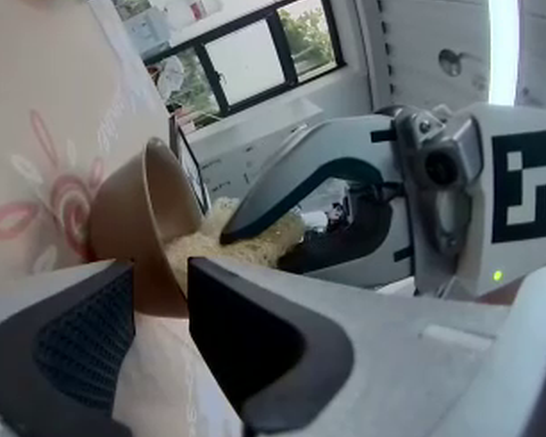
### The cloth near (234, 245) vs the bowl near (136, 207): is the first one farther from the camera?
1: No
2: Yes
2

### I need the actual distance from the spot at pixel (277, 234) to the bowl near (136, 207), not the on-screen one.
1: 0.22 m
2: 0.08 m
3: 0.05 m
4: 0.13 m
2

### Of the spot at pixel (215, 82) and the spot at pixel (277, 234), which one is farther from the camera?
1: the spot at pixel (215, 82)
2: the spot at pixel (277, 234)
1

